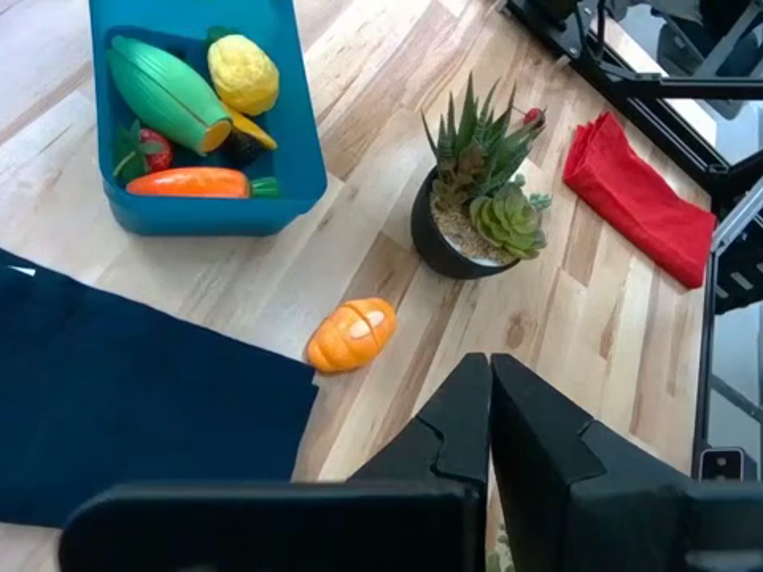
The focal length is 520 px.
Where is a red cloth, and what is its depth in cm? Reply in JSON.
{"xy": [617, 183], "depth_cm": 62.2}
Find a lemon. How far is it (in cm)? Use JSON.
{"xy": [244, 70], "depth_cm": 35.6}
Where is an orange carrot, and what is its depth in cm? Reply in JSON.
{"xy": [189, 181], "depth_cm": 31.9}
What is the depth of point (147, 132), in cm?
32.2
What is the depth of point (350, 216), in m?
0.419
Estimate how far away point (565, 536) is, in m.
0.061
